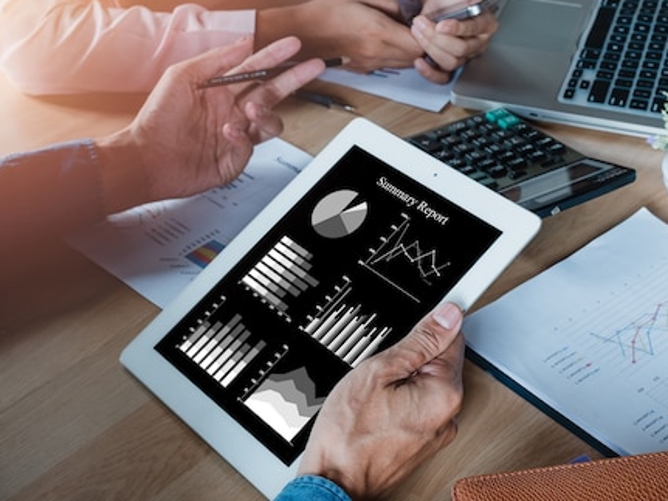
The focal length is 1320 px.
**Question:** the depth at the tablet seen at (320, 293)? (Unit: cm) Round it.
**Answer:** The tablet seen at (320, 293) sits about 85cm away.

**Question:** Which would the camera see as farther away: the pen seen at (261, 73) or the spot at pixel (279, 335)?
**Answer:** The pen seen at (261, 73) sits farther back.

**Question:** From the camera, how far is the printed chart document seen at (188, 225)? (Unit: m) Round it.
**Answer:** Its depth is about 0.95m.

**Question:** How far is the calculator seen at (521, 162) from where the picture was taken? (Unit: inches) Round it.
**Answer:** 38in from the camera.

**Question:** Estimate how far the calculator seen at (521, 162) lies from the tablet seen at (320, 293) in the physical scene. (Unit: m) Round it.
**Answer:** approx 0.20m

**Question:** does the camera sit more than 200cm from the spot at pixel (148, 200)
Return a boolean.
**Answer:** False

